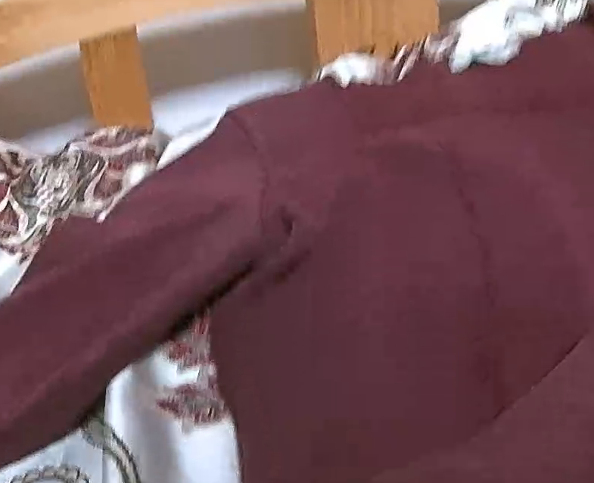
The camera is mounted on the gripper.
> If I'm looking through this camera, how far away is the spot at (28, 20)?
approximately 37.5 centimetres
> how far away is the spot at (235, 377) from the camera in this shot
approximately 22.3 centimetres
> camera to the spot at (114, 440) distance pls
approximately 20.0 centimetres
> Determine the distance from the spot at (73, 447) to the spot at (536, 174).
approximately 24.9 centimetres
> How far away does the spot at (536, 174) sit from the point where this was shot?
approximately 26.7 centimetres
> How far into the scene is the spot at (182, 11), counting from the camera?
approximately 41.3 centimetres
